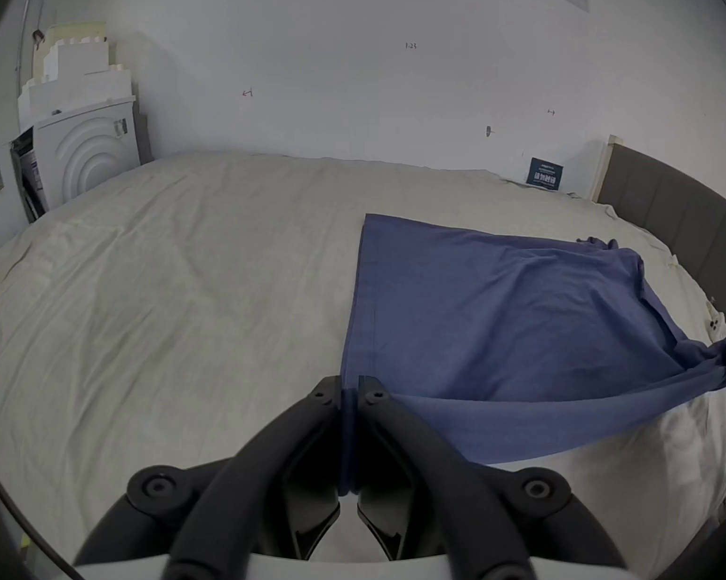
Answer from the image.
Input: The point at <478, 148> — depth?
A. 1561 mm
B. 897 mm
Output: B
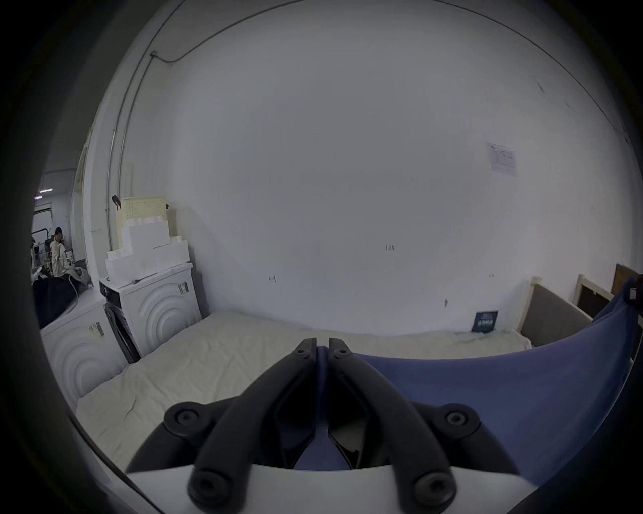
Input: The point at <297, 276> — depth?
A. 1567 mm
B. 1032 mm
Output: B
